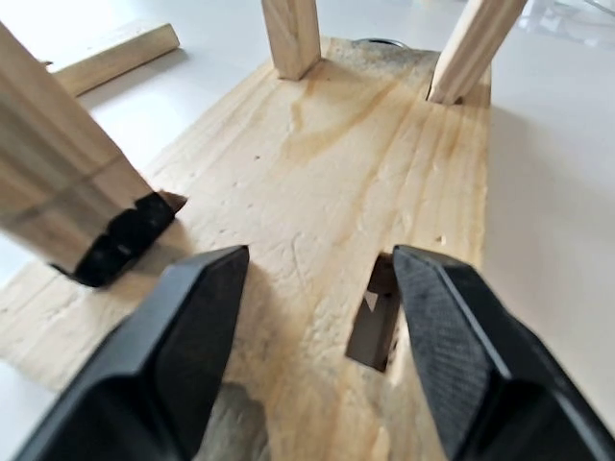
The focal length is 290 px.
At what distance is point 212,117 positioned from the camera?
15.4 cm

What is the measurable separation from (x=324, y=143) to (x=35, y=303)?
0.126 meters

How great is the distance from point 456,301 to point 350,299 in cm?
3.7

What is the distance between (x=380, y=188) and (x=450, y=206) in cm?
2.9

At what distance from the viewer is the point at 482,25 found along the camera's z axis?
13.0cm

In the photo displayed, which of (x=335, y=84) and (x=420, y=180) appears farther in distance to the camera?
(x=335, y=84)

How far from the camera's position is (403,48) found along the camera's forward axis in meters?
0.204

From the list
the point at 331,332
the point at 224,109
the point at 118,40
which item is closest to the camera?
the point at 331,332

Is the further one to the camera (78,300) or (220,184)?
(220,184)

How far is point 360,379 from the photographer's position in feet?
0.261

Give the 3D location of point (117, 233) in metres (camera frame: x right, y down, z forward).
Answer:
(-0.064, -0.004, 0.096)

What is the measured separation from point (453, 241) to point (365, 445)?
0.073 metres

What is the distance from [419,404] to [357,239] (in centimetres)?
5.5

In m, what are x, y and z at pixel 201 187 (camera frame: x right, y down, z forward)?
(-0.047, -0.025, 0.124)

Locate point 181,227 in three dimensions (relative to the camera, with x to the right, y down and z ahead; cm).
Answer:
(-5.0, -0.7, 11.2)

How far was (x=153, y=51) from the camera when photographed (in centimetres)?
24.5

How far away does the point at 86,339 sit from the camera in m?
0.085

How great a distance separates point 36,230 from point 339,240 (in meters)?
0.090

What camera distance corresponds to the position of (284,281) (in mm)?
98

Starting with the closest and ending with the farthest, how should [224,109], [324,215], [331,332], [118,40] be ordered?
[331,332] → [324,215] → [224,109] → [118,40]

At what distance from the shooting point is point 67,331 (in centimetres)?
8.7

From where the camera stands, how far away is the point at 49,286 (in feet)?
0.313

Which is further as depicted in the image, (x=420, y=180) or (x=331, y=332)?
(x=420, y=180)
